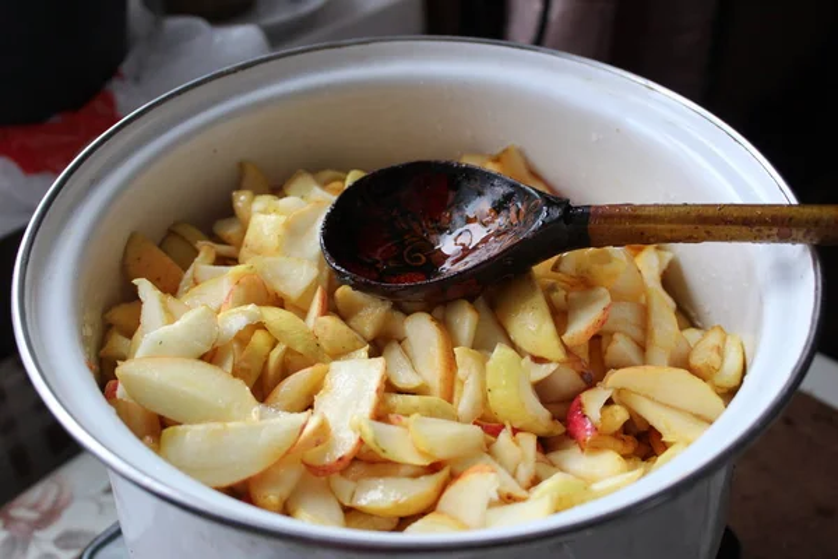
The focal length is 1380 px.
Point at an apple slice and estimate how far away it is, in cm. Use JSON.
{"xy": [229, 447], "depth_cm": 41.1}
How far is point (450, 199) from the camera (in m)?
0.510
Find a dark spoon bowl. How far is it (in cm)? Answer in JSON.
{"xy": [433, 231], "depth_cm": 50.7}
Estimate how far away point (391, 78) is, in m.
0.537
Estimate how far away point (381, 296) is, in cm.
48.1
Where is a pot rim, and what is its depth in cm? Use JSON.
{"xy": [347, 538], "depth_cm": 35.2}
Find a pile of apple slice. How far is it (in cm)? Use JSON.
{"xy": [402, 371], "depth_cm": 46.7}
